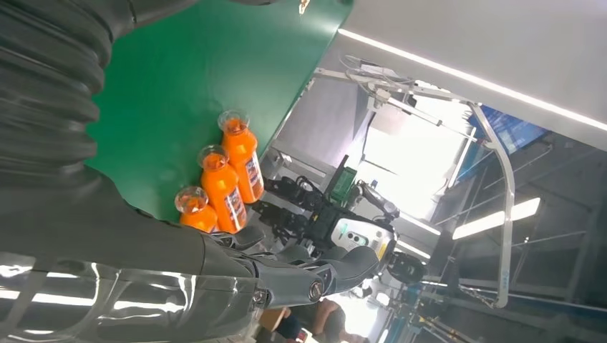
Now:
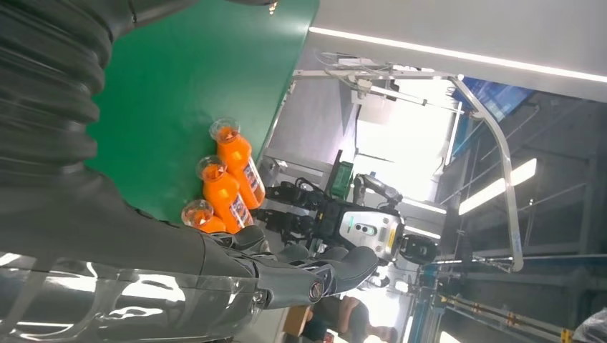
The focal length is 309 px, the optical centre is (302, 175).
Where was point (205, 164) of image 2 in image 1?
[208, 152]
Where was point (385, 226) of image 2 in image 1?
[377, 240]
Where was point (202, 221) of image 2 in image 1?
[194, 209]
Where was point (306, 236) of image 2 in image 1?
[297, 234]
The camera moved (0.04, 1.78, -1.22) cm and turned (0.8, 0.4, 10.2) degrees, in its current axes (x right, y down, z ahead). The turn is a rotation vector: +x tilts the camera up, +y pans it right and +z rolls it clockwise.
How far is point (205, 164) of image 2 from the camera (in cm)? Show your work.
Match in image 1: (208, 152)
Lens distortion: small
With the camera's turn undone = (208, 152) rotated by (-0.8, -0.4, -10.2) degrees = (203, 173)
Parallax in y = 173 - 164 = 9 px, too small to triangulate
Estimated depth ≈ 56.7 cm
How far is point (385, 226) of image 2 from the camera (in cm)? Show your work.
Match in image 1: (377, 240)
Lens distortion: small
With the camera's turn undone = (377, 240) rotated by (-0.8, -0.4, -10.2) degrees = (386, 230)
Parallax in y = 230 - 226 = 4 px, too small to triangulate
Estimated depth ≈ 180.1 cm
